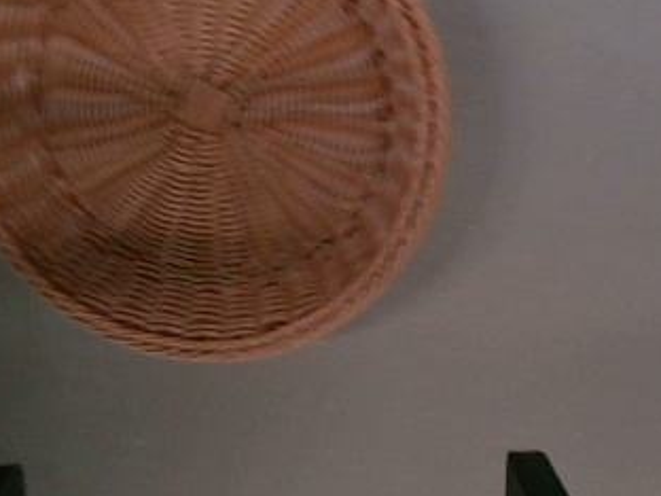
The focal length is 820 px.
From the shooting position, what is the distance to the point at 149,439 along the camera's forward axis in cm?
59.9

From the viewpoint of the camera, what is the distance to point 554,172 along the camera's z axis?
49.6 cm

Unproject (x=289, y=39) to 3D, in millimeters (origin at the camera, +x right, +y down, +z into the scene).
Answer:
(-24, -123, 478)

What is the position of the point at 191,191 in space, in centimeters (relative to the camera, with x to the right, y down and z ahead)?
(-8.6, -3.6, 52.0)

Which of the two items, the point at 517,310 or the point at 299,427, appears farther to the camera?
the point at 299,427

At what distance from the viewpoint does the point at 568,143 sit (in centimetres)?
48.9

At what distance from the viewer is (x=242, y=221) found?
522mm

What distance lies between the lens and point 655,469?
0.548m

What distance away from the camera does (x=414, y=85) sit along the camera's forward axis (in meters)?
0.439

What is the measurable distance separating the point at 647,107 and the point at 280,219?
9.20 inches

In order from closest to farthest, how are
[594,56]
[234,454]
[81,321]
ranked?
1. [594,56]
2. [81,321]
3. [234,454]

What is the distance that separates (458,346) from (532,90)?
0.174m

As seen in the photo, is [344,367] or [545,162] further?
[344,367]

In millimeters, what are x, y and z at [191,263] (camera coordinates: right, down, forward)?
(-88, 9, 537)

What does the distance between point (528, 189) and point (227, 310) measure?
0.200 metres

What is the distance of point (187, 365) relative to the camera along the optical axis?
1.888ft

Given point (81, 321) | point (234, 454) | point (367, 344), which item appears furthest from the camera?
point (234, 454)

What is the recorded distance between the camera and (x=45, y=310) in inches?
22.75

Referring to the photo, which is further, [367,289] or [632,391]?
[632,391]

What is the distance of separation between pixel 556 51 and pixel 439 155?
10.3 cm

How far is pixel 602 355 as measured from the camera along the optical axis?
20.80 inches

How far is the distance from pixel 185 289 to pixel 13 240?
10.6 cm

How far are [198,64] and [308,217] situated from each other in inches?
4.50
